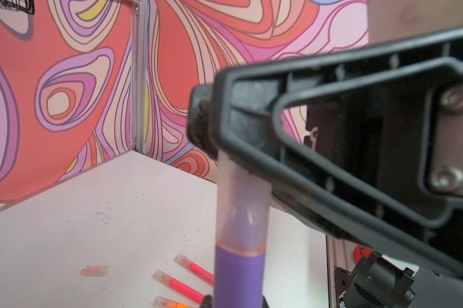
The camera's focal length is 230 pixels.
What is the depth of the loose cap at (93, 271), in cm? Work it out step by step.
True span ~ 4.9 cm
Endpoints: (80, 271), (108, 271)
Apparent span = 108 - 80 = 28 px
Depth = focal length * true span / apparent span = 230 * 4.9 / 28 = 40.2 cm
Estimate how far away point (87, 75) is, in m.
0.62
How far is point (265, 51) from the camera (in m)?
0.62
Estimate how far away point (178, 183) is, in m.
0.72
